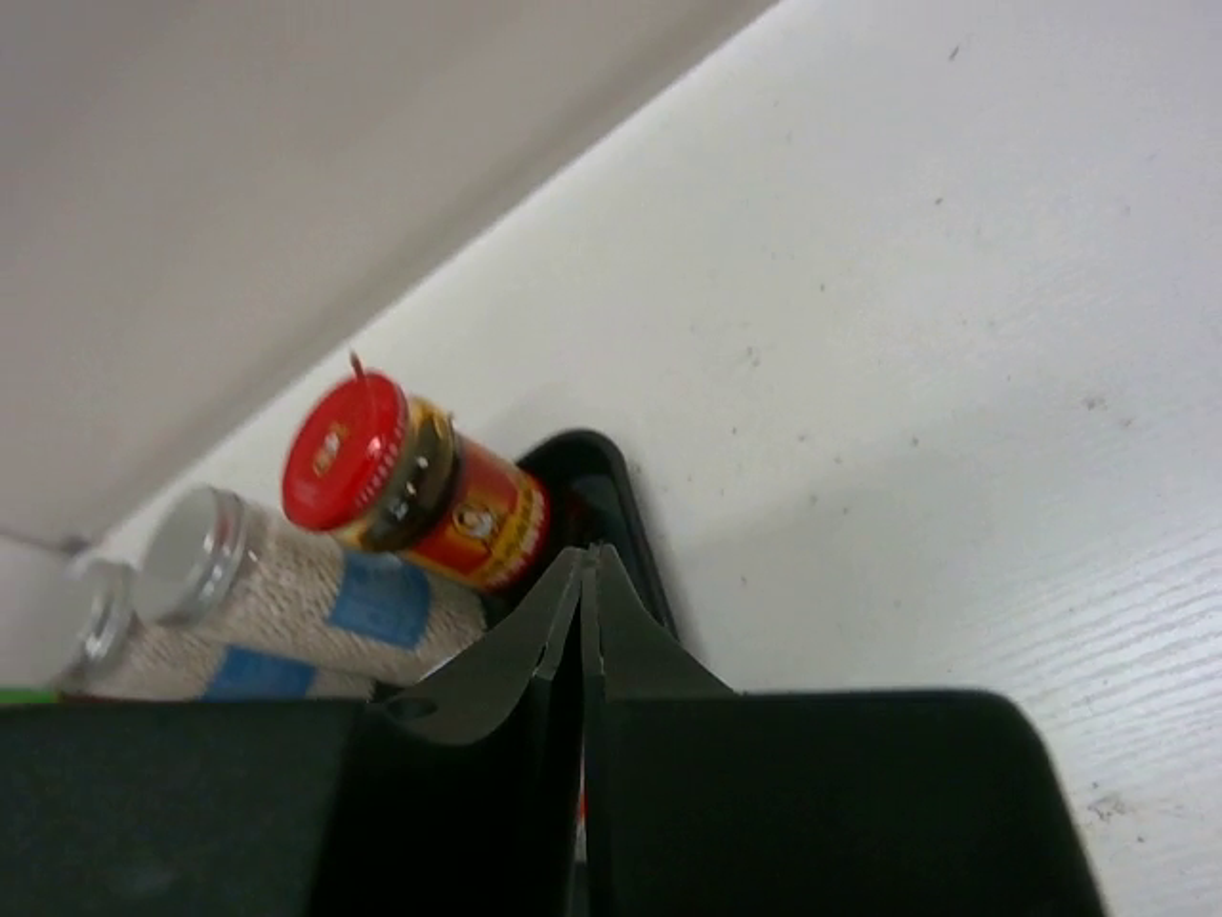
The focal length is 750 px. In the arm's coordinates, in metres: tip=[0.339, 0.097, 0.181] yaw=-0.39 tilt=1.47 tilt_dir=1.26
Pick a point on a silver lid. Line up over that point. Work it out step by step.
Silver lid: pixel (197, 545)
Where the gripper would land: (886, 722)
Offset right in the image ≈ -0.197 m
Offset up in the image ≈ 0.067 m
Image right, in the arm's axes = (cos(yaw), sin(yaw)) = (cos(-0.39), sin(-0.39)) = (0.925, -0.380)
Image up, in the arm's axes = (-sin(yaw), cos(yaw)) = (0.380, 0.925)
Move = offset right × image right + offset up × image up = -0.197 × (0.925, -0.380) + 0.067 × (0.380, 0.925) = (-0.157, 0.137) m
Goal = tip + move = (0.339, 0.097) + (-0.157, 0.137) = (0.182, 0.234) m
Length of the move = √((-0.157)² + 0.137²) = 0.208 m
Lined up already (within 0.02 m)? 0.208 ≥ 0.02, so no
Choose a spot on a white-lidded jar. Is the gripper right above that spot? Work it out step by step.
White-lidded jar: pixel (111, 658)
Where the gripper would land: (886, 722)
Offset right in the image ≈ -0.278 m
Offset up in the image ≈ 0.042 m
Image right, in the arm's axes = (cos(yaw), sin(yaw)) = (cos(-0.39), sin(-0.39)) = (0.925, -0.380)
Image up, in the arm's axes = (-sin(yaw), cos(yaw)) = (0.380, 0.925)
Move = offset right × image right + offset up × image up = -0.278 × (0.925, -0.380) + 0.042 × (0.380, 0.925) = (-0.241, 0.144) m
Goal = tip + move = (0.339, 0.097) + (-0.241, 0.144) = (0.098, 0.241) m
Length of the move = √((-0.241)² + 0.144²) = 0.281 m
Lined up (within 0.02 m)? 0.281 ≥ 0.02, so no
